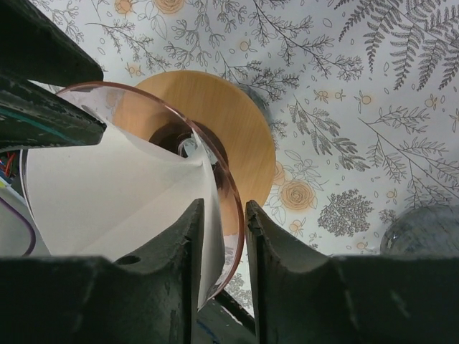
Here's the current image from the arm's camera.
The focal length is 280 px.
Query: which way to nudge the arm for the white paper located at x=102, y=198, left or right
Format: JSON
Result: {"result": "left"}
